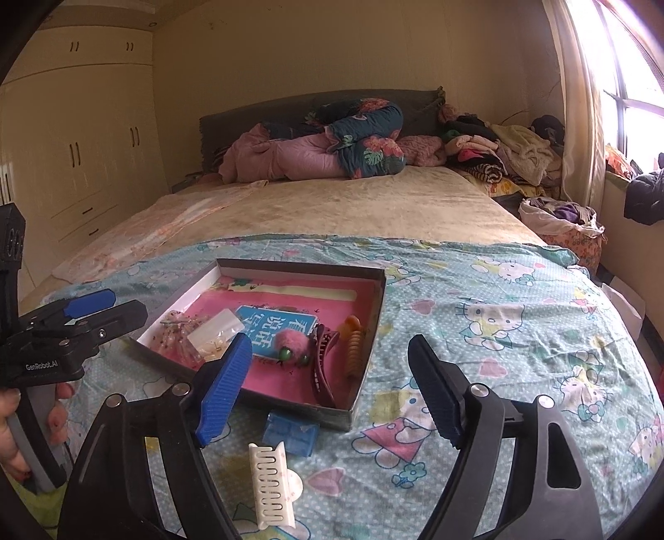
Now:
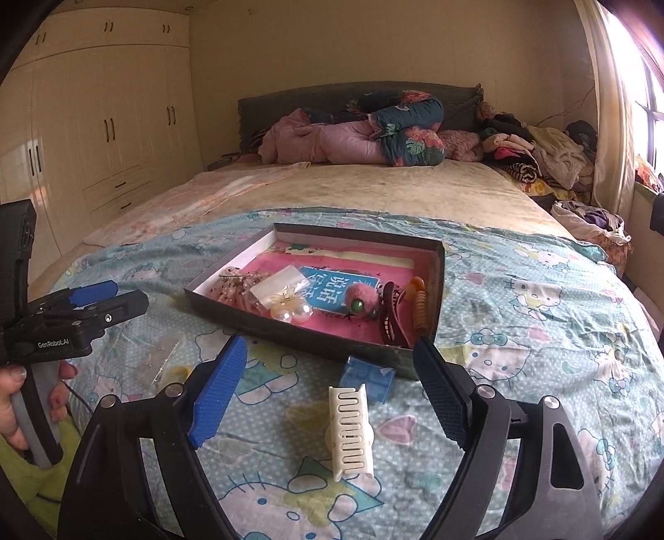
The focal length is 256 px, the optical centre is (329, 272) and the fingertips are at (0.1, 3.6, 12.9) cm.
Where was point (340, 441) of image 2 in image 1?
[261, 496]
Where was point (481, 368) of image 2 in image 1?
[417, 417]
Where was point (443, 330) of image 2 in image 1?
[380, 372]
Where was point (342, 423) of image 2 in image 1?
[261, 479]
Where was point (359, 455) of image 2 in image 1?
[279, 509]
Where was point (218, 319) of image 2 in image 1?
[161, 367]
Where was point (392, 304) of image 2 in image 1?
[319, 352]
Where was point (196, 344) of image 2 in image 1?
[143, 392]
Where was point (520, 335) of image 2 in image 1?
[469, 372]
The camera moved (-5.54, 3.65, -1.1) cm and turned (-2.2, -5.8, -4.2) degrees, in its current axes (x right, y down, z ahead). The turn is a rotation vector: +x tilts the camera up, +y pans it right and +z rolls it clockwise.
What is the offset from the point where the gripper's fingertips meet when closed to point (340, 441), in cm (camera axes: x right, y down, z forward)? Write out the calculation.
Same point in image 1: (261, 496)
Lens distortion: too large to triangulate
Depth ≈ 14.7 cm
Right of the camera ≈ 0.8 cm
Down from the camera ≈ 11.5 cm
From the fingertips = (right, down, depth) - fingertips = (0.8, 11.5, 14.7) - (0.1, 3.6, 12.9) = (0.7, 7.9, 1.8) cm
Would the fingertips close on that exact spot? no
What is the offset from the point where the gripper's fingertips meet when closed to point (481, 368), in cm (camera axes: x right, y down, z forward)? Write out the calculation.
Same point in image 1: (417, 417)
Lens distortion: too large to triangulate
Depth ≈ 20.0 cm
Right of the camera ≈ 14.5 cm
Down from the camera ≈ 9.1 cm
From the fingertips = (right, down, depth) - fingertips = (14.5, 9.1, 20.0) - (0.1, 3.6, 12.9) = (14.4, 5.5, 7.1) cm
Would the fingertips close on that exact spot? no
